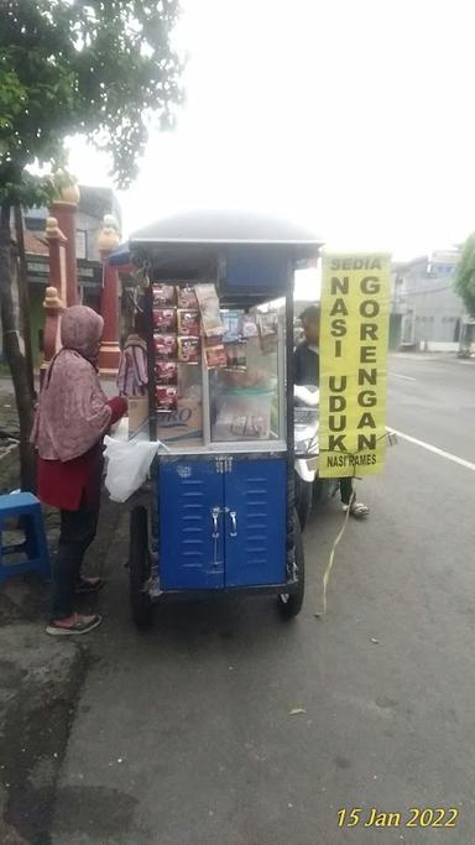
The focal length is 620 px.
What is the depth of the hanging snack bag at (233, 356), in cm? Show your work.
Opposite edges: (236, 340), (235, 368)
Physical span ≈ 16.2 cm
Span in pixels = √((236 - 235)² + (368 - 340)²) = 28 px
Distance from the camera = focal length × physical span / span in pixels = 620 × 16.2 / 28 = 358.7 cm
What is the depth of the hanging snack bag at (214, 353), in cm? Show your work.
Opposite edges: (214, 337), (214, 369)
Physical span ≈ 16.8 cm
Span in pixels = 369 - 337 = 32 px
Distance from the camera = focal length × physical span / span in pixels = 620 × 16.8 / 32 = 325.5 cm
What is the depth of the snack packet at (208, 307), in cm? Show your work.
Opposite edges: (204, 284), (213, 337)
Physical span ≈ 27.8 cm
Span in pixels = √((213 - 204)² + (337 - 284)²) = 54 px
Distance from the camera = focal length × physical span / span in pixels = 620 × 27.8 / 54 = 319.2 cm
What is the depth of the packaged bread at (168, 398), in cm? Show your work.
Opposite edges: (166, 385), (166, 412)
Physical span ≈ 14.4 cm
Span in pixels = 412 - 385 = 27 px
Distance from the camera = focal length × physical span / span in pixels = 620 × 14.4 / 27 = 330.7 cm
